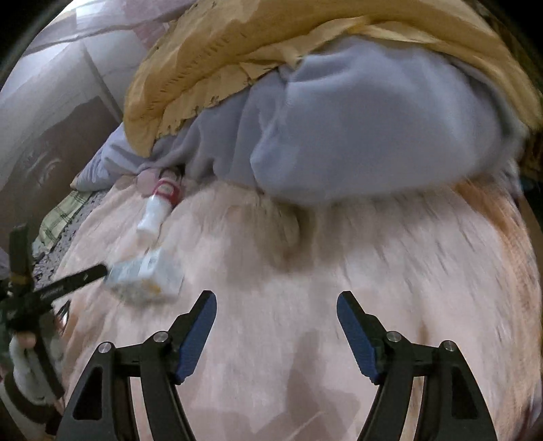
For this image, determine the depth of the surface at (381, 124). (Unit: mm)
95
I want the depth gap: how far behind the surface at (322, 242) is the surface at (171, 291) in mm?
29
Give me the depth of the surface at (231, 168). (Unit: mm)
234
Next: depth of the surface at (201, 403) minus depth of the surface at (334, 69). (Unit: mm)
50
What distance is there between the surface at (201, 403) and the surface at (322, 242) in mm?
190
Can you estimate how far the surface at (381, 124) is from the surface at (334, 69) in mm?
45
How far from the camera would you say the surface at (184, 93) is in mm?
219
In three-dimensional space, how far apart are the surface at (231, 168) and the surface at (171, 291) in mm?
160
